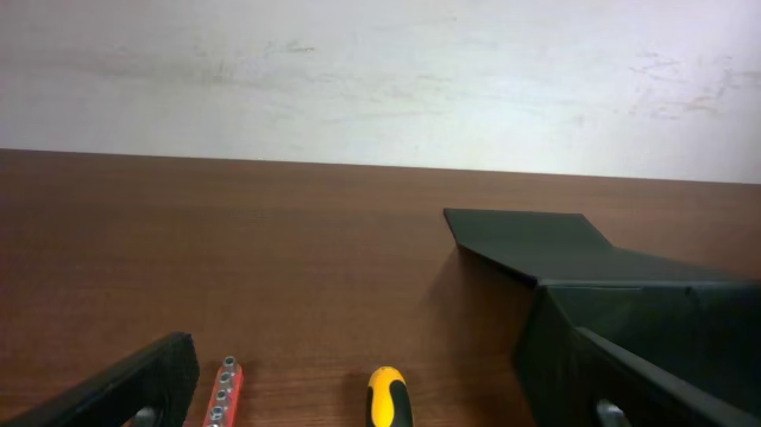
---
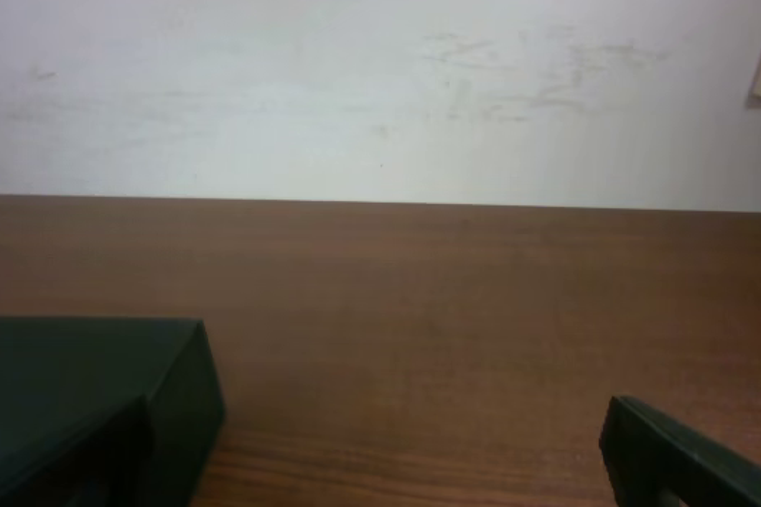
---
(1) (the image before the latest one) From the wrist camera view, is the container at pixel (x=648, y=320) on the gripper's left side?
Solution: no
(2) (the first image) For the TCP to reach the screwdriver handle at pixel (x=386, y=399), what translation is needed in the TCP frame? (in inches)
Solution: Your fingertips get to the screwdriver handle at pixel (x=386, y=399) if you move the hand 0.1in right, 5.4in down and 3.7in forward.
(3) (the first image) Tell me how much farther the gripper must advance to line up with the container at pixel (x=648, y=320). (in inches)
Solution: The along-axis distance from the fingertips to the container at pixel (x=648, y=320) works out to 6.3in.
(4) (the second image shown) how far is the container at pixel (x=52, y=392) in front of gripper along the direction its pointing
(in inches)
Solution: The forward distance from the fingertips along the gripper's axis to the container at pixel (x=52, y=392) is 4.1in.
